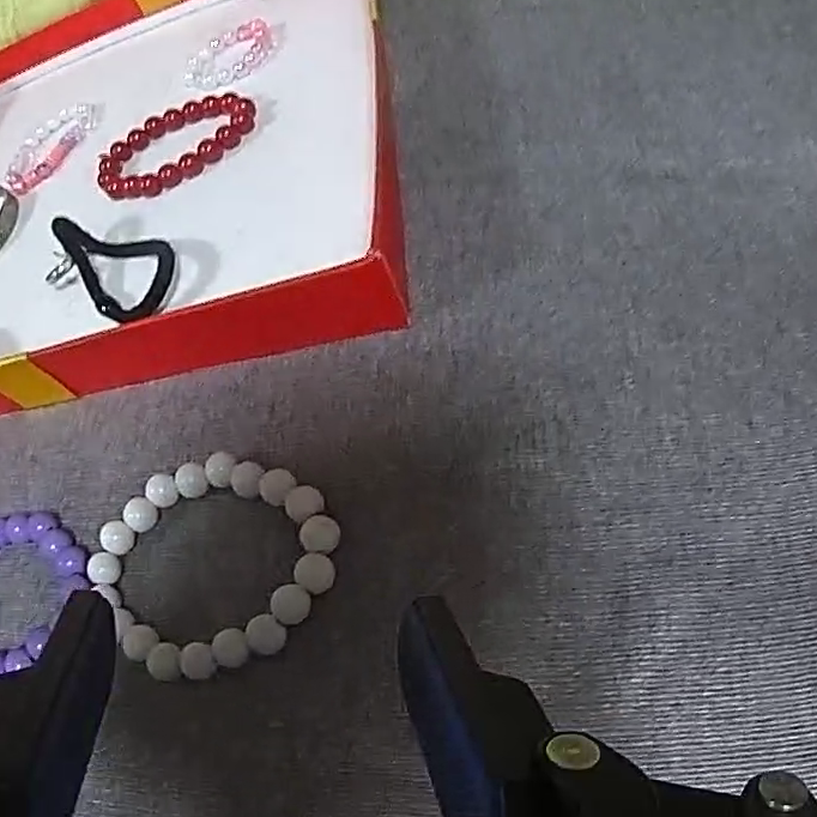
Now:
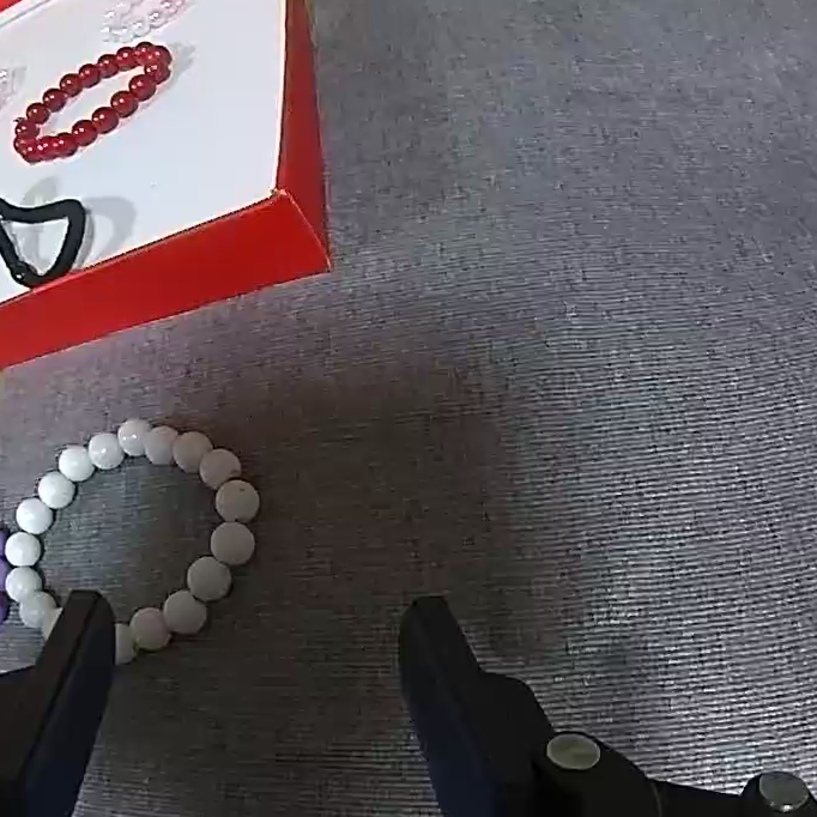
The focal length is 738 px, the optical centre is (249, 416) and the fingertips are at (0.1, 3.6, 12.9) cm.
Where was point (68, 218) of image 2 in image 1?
[156, 258]
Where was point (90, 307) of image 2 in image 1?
[179, 344]
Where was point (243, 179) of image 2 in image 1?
[329, 234]
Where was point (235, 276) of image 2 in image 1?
[321, 326]
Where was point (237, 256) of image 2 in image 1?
[324, 308]
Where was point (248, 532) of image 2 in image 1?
[329, 563]
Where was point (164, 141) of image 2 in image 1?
[251, 191]
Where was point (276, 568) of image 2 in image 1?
[351, 597]
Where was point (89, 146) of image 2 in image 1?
[174, 189]
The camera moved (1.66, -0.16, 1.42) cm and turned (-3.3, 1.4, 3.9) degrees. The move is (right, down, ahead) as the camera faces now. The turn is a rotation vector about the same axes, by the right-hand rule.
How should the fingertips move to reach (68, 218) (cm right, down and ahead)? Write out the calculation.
Same point in image 1: (156, 258)
Lens distortion: too large to triangulate
Depth ≈ 22.6 cm
Right of the camera ≈ -5.8 cm
Down from the camera ≈ -6.4 cm
From the fingertips = (right, down, depth) − fingertips = (-5.8, -6.4, 22.6) − (0.1, 3.6, 12.9) = (-5.9, -10.0, 9.7) cm
Would closing now pinch that exact spot? no
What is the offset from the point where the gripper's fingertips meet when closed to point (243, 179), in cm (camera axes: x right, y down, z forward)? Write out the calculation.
Same point in image 1: (329, 234)
Lens distortion: small
Corrected for the turn = (329, 234) rotated by (3.3, -1.4, -3.9) degrees = (298, 184)
Disparity in x = 298 − 243 = 55 px
Pixels from centre = 298 − 249 = 49 px
Depth = (focal length × move right − pixels from centre × move ahead) / disparity = (738 × 1.66 − 49 × 1.42) / 55 = (1225.08 − 69.58) / 55 = 1155.5 / 55 = 21.0 cm
Right of the camera ≈ -0.2 cm
Down from the camera ≈ -7.0 cm
From the fingertips = (right, down, depth) − fingertips = (-0.2, -7.0, 21.0) − (0.1, 3.6, 12.9) = (-0.3, -10.6, 8.1) cm
Would closing now pinch that exact spot? no
